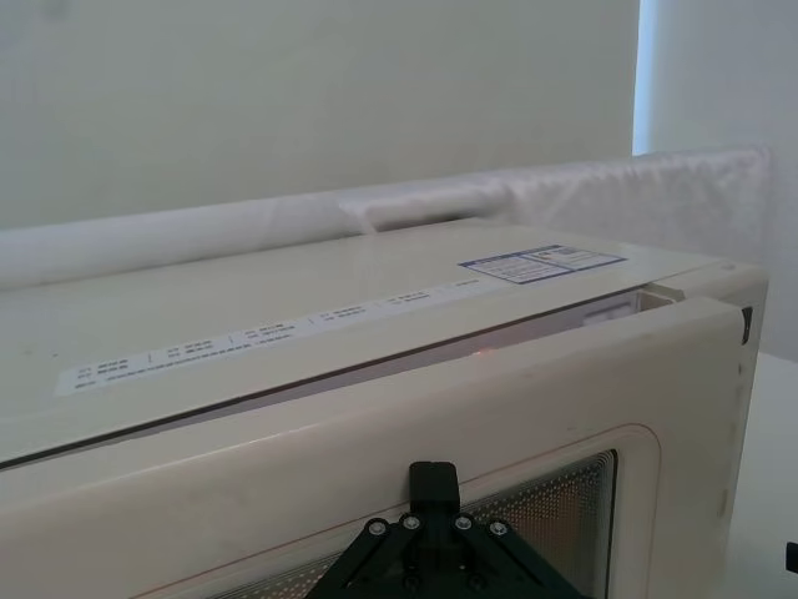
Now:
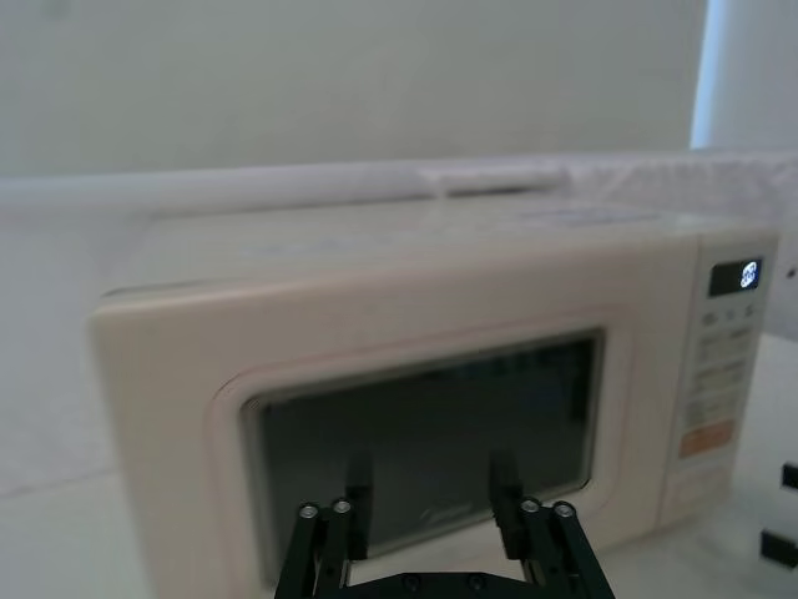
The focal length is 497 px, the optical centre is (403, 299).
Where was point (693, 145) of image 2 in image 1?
[636, 146]
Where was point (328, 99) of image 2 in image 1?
[228, 122]
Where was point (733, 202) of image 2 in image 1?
[683, 208]
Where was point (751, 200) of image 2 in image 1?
[700, 204]
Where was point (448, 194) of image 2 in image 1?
[377, 228]
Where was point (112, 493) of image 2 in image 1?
out of view
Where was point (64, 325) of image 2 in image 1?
out of view
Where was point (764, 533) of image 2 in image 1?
out of view
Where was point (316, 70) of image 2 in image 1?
[209, 89]
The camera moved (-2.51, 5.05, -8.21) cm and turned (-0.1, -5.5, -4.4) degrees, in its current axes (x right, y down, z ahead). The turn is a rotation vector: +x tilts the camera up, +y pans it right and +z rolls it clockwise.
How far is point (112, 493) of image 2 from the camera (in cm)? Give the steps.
In image 1: out of view, so can't triangulate
Depth ≈ 47.7 cm
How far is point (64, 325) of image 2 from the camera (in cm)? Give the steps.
In image 1: out of view, so can't triangulate
Depth ≈ 45.6 cm
